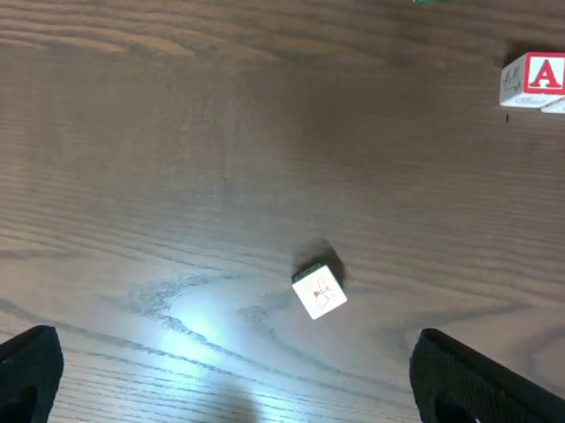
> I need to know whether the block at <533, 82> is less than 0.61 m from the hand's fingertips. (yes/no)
yes
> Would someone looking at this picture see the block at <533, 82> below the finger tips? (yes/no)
no
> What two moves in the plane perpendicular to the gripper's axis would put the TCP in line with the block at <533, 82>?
right by 0.213 m; up by 0.037 m
